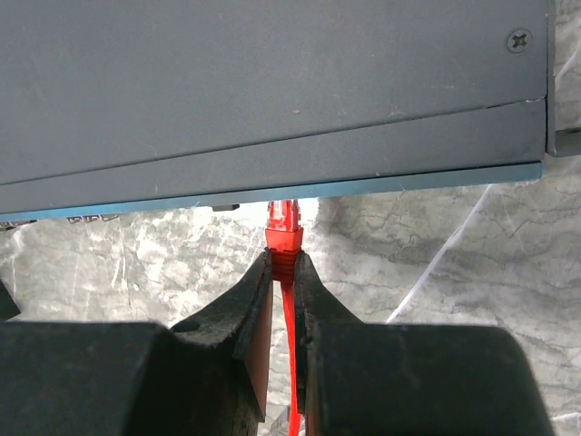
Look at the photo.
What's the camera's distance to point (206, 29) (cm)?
~11.6 centimetres
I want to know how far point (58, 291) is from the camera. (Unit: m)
~0.277 metres
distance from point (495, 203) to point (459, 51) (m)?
~0.070 metres
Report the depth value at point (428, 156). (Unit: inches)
~4.0 inches
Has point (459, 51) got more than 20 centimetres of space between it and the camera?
no
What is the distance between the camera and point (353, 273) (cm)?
~17.1 centimetres
